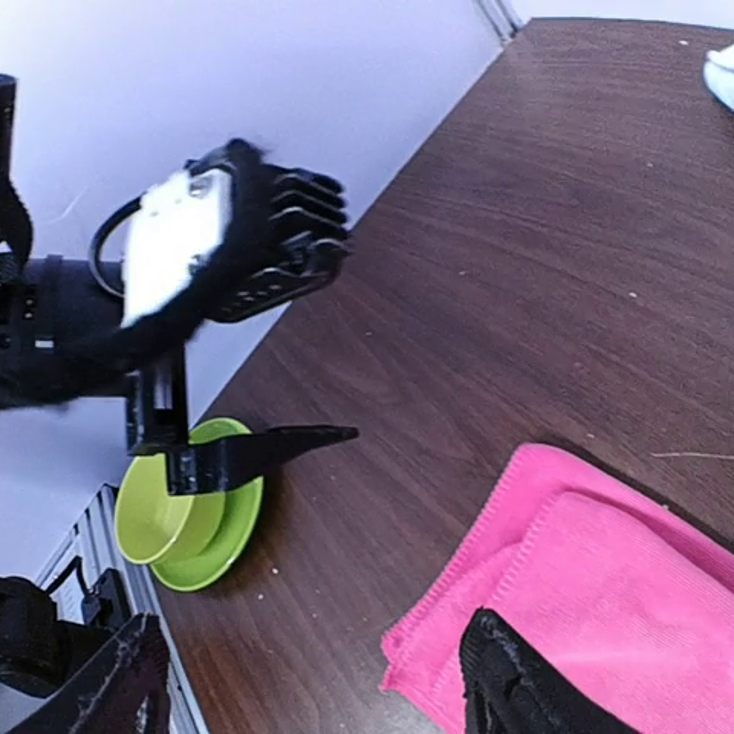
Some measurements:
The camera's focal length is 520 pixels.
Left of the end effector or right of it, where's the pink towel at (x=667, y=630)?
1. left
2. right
2
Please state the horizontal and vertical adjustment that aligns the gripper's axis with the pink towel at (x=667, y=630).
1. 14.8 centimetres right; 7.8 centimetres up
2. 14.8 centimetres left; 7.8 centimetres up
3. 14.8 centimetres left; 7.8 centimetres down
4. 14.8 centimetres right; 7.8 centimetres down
4
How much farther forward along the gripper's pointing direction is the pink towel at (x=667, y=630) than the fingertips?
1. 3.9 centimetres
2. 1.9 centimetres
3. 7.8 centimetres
1
